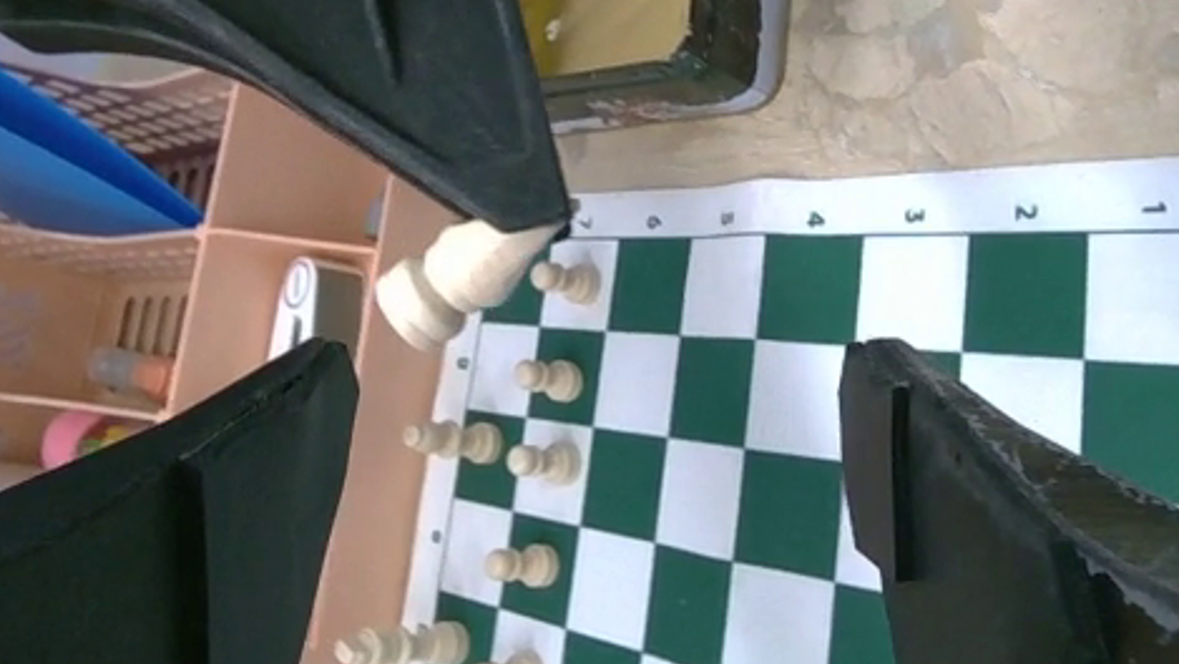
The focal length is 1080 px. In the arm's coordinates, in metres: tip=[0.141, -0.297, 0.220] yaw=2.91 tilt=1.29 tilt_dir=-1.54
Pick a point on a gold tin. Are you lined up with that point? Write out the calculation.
Gold tin: at (654, 13)
Where the gripper would land if it went straight down: (1123, 480)
Gap right in the image ≈ -0.158 m
Gap up in the image ≈ 0.197 m
Image right, in the arm's axes = (cos(yaw), sin(yaw)) = (cos(2.91), sin(2.91)) = (-0.973, 0.230)
Image up, in the arm's axes = (-sin(yaw), cos(yaw)) = (-0.230, -0.973)
Move = gap right × image right + gap up × image up = -0.158 × (-0.973, 0.230) + 0.197 × (-0.230, -0.973) = (0.108, -0.228) m
Goal = tip + move = (0.141, -0.297) + (0.108, -0.228) = (0.249, -0.525) m
Distance to move = √(0.108² + (-0.228)²) = 0.252 m
Lined up (within 0.02 m)? 0.252 ≥ 0.02, so no
